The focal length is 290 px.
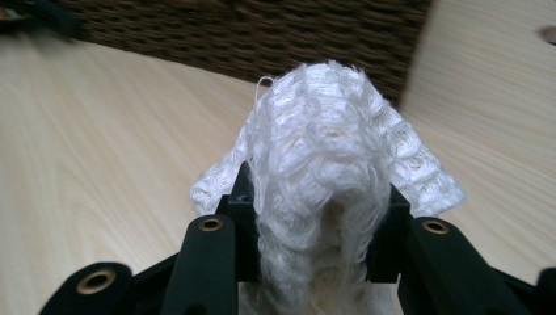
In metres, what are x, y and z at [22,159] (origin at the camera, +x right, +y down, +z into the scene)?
(-0.197, 0.002, 0.219)

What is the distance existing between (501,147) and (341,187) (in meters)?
0.21

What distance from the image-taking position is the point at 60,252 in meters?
0.17

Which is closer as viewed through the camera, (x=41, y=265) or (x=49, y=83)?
(x=41, y=265)

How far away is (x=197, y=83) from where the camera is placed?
27.2cm

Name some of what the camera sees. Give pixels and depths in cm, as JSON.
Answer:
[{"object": "cloth", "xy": [327, 143], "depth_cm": 6.8}]

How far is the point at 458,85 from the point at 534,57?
97mm

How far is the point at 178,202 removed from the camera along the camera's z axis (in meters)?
0.19

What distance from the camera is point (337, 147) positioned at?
67 millimetres

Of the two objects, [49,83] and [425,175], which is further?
[49,83]

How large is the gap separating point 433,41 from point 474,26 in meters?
0.06

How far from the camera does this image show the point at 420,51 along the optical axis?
0.948ft

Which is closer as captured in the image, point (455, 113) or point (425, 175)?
point (425, 175)

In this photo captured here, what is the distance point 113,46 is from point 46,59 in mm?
72

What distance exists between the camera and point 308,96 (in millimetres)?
82

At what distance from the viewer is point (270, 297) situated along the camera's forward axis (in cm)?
7.6

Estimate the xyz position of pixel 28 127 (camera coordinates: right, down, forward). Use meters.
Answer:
(-0.213, -0.025, 0.242)

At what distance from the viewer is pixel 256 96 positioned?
0.25 metres
